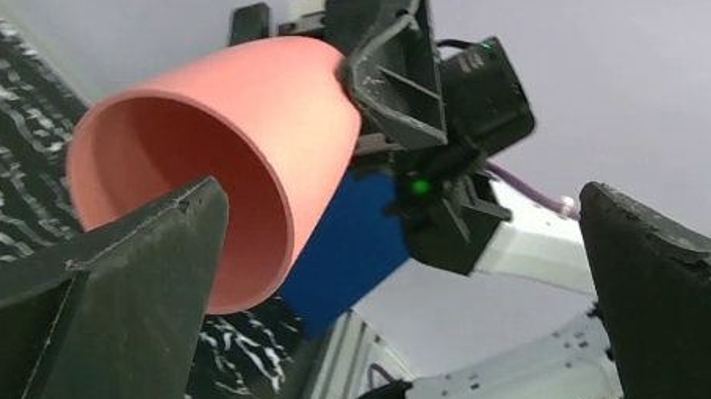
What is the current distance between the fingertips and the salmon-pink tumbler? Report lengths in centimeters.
5.4

